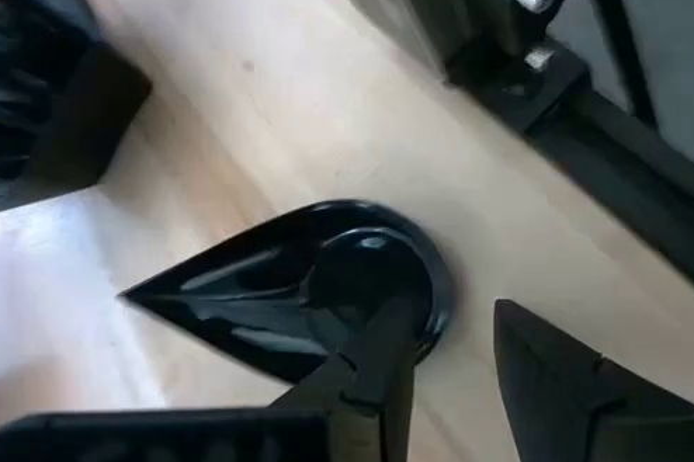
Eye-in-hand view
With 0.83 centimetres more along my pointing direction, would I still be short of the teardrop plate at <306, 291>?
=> Yes.
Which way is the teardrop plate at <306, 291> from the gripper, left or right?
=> Left.
